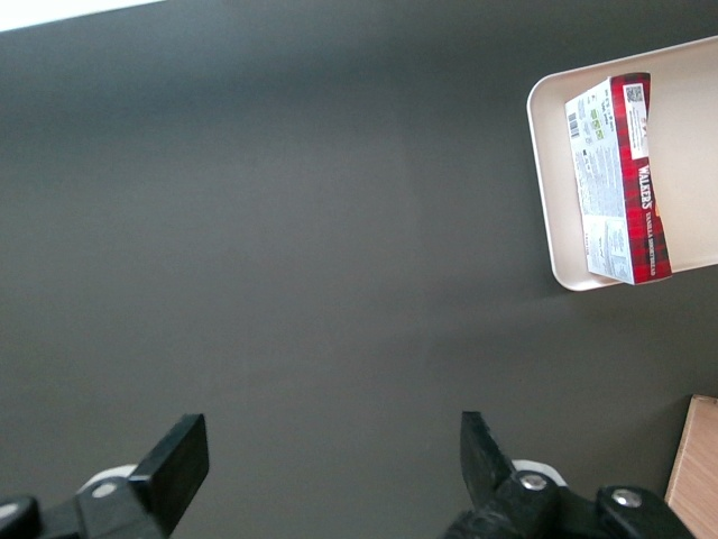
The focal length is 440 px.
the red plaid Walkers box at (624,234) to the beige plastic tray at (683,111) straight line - 20cm
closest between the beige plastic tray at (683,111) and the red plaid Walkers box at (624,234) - The red plaid Walkers box
